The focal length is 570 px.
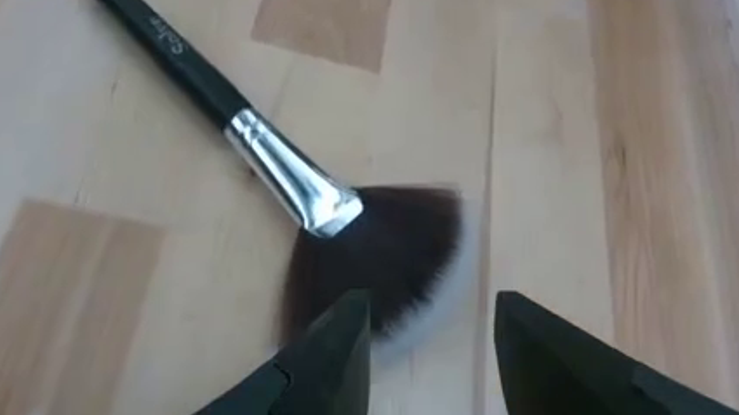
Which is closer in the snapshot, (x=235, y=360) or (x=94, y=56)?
(x=235, y=360)

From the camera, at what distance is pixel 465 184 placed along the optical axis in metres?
0.186

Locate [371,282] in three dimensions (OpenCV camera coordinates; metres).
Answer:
(0.001, 0.021, 0.159)

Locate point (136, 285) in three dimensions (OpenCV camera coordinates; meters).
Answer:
(-0.060, 0.020, 0.146)

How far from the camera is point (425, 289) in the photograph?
0.164 meters

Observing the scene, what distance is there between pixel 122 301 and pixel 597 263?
144 mm

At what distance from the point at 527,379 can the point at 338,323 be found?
3.1cm

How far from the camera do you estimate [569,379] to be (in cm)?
7.2

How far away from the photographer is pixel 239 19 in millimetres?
193

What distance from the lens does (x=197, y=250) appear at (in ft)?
0.506

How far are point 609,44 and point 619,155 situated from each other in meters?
0.057

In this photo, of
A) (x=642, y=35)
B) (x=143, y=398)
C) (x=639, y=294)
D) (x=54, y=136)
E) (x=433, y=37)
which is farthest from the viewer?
(x=642, y=35)

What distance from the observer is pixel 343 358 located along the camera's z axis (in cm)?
7.5

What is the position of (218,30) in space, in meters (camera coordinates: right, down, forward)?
(-0.050, -0.059, 0.189)

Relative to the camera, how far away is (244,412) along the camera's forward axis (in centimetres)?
6.1

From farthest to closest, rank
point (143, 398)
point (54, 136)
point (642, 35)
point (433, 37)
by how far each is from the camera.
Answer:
point (642, 35) > point (433, 37) > point (54, 136) > point (143, 398)

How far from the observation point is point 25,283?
0.459ft

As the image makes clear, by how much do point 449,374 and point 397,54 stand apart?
0.371ft

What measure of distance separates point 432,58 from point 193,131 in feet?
0.296

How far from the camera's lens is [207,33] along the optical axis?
0.187m

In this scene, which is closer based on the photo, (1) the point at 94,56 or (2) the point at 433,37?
(1) the point at 94,56

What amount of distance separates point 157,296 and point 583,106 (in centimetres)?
16.6

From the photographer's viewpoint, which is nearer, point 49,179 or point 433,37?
point 49,179
